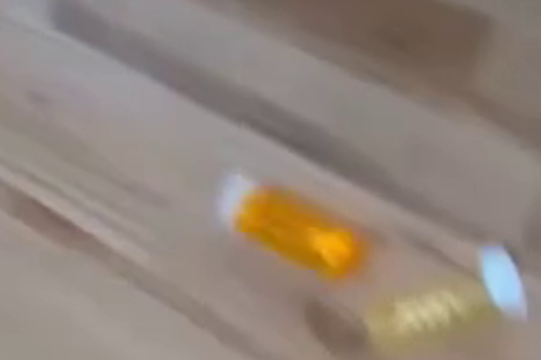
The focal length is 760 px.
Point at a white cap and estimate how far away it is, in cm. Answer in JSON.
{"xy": [500, 270], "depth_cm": 31.4}
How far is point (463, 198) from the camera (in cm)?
31.9
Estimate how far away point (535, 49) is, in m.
0.305
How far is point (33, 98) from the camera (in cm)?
40.5
